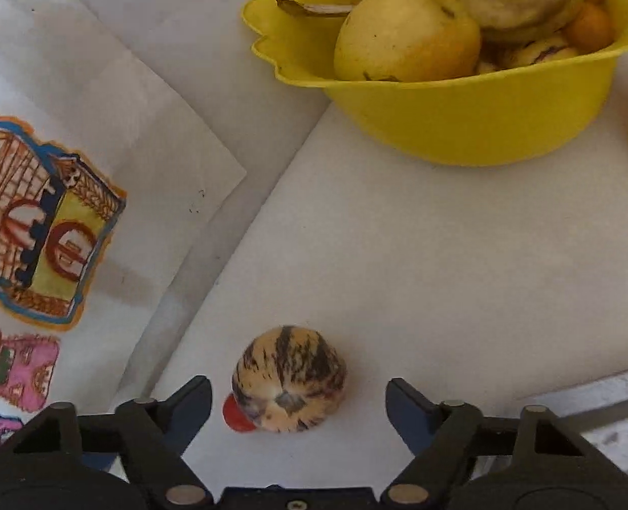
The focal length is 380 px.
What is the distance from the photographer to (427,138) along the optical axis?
0.169 metres

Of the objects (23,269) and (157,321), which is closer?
(23,269)

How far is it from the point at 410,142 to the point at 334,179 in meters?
0.064

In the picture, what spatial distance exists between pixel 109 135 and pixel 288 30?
0.113 m

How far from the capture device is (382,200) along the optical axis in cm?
21.4

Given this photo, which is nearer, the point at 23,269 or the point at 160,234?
the point at 23,269

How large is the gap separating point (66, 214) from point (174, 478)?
5.77 inches

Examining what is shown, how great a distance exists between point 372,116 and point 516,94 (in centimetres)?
7.3

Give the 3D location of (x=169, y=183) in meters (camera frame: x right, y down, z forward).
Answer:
(-0.078, -0.040, 0.195)

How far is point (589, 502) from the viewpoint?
4.0 centimetres

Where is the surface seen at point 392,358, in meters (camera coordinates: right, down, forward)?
(0.038, 0.049, 0.174)

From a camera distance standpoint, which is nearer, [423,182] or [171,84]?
[171,84]

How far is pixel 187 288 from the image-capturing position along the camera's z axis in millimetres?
228

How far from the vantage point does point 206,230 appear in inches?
8.91

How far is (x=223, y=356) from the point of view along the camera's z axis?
0.215 meters

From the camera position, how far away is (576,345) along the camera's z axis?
0.448ft

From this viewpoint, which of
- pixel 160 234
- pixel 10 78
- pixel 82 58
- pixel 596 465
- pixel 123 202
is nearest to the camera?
pixel 596 465

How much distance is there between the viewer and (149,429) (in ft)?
0.243

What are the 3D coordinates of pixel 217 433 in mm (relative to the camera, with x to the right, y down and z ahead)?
(-55, 102, 194)

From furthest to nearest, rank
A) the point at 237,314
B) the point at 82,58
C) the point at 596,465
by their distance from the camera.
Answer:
1. the point at 237,314
2. the point at 82,58
3. the point at 596,465

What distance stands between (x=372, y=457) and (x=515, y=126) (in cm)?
16.2

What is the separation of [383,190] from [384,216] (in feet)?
0.059

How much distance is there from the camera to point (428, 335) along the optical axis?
171 millimetres
